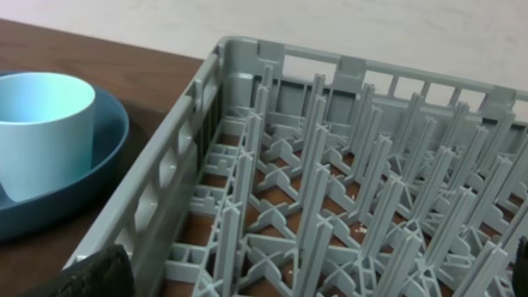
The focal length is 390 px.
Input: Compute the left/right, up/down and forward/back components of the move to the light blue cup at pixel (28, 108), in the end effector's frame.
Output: The fingertips will meet the light blue cup at pixel (28, 108) after a gripper-frame move of 218 millimeters to the left, 32 millimeters down and 200 millimeters forward.
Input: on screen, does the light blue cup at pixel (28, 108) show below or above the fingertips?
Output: The light blue cup at pixel (28, 108) appears above the fingertips in the image.
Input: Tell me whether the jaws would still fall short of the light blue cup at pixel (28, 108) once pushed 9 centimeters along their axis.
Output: Yes
